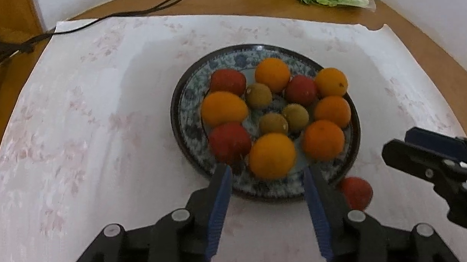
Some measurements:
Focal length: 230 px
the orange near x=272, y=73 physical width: 3.3 centimetres
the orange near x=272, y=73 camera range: 22.1 centimetres
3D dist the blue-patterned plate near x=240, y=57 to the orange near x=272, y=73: 5.2 centimetres
